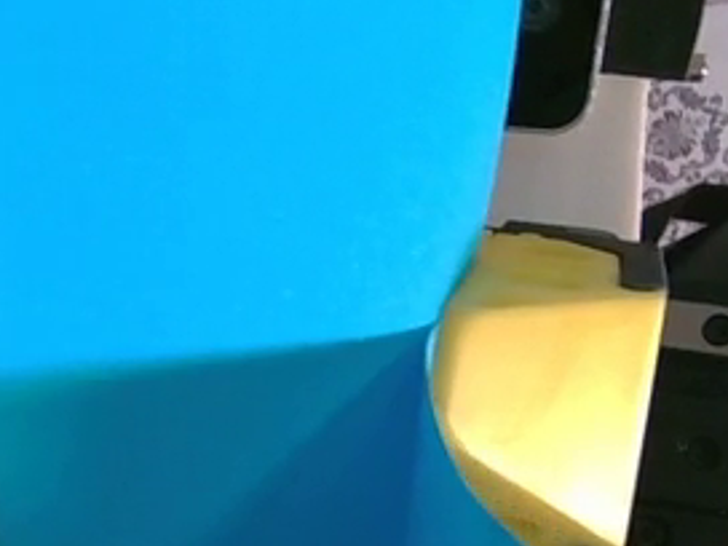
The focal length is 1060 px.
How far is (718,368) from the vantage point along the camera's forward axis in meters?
0.187

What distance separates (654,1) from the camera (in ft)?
0.620

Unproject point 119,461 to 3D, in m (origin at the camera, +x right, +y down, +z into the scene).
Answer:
(-0.022, 0.017, 0.093)

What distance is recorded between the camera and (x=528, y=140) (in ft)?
0.591

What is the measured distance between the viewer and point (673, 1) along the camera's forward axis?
0.625ft

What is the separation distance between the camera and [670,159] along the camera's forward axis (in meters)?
0.749

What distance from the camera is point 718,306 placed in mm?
191

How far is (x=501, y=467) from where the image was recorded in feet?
0.366

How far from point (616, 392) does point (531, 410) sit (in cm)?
1.3

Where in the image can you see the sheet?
(196, 301)

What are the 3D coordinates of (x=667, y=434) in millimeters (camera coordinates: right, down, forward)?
(52, 28, 184)

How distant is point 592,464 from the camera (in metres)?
0.120
